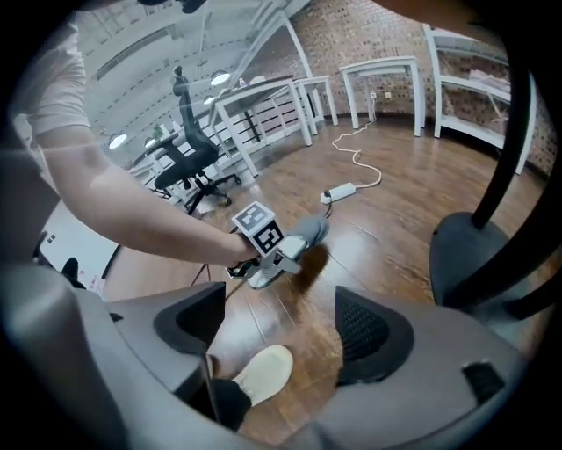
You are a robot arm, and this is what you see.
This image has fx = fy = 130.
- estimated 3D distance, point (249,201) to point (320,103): 3.13 m
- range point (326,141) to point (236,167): 1.46 m
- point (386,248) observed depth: 0.43 m
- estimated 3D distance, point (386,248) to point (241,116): 2.88 m
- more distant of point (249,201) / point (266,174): point (266,174)
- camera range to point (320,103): 2.40 m
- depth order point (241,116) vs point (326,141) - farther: point (241,116)
